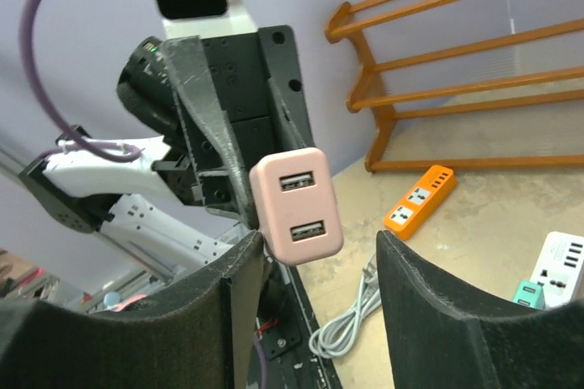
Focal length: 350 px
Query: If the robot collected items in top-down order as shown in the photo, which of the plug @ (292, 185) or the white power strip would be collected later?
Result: The white power strip.
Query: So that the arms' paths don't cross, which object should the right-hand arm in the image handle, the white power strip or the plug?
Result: The white power strip.
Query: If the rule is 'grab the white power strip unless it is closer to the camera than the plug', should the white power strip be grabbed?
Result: Yes.
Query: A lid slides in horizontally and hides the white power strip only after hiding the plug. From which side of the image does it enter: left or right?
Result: Left.
